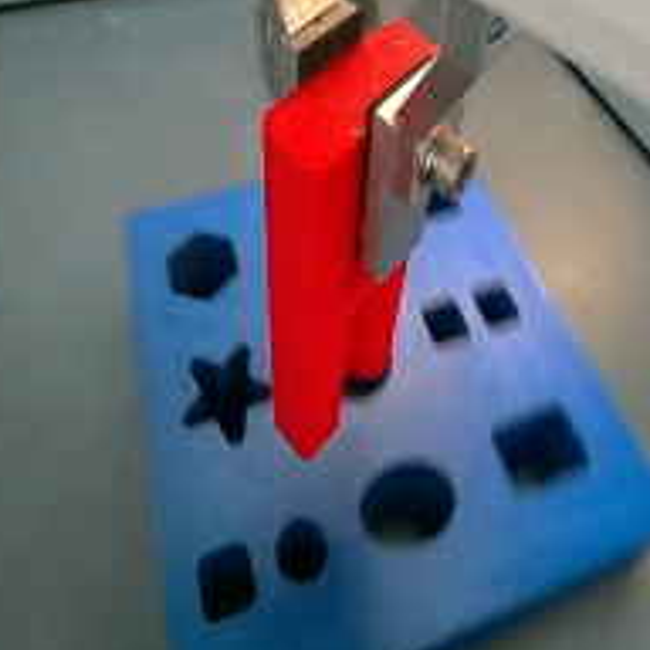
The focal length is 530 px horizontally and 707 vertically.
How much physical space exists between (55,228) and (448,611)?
1.085 ft

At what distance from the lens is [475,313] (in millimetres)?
297

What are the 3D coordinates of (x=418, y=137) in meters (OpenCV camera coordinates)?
(0.019, -0.029, 0.110)

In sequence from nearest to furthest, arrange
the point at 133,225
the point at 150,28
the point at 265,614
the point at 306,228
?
the point at 306,228, the point at 265,614, the point at 133,225, the point at 150,28

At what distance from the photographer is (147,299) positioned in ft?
0.959

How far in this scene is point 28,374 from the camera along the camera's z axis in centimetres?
32.4

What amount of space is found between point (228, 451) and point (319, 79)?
16.0 cm

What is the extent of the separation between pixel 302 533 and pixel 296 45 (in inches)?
6.72

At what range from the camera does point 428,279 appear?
309mm

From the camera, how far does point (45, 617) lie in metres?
0.258

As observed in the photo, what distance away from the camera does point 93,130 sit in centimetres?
44.3

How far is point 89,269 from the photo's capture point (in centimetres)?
36.8

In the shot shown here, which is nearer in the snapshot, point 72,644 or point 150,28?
point 72,644

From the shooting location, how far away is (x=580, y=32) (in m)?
0.070

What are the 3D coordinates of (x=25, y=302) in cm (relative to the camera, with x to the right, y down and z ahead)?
(-20.1, -1.1, 35.1)

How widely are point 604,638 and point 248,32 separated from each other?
479 millimetres

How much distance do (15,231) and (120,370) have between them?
13.4cm

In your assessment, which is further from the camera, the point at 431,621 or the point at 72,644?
the point at 72,644

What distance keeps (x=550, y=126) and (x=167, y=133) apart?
334 millimetres

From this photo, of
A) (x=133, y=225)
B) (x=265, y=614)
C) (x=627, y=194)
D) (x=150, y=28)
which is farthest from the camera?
(x=150, y=28)

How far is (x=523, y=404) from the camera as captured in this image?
0.886 feet

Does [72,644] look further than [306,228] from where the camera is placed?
Yes

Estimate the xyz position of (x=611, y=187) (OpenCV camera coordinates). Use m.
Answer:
(0.234, -0.084, 0.433)
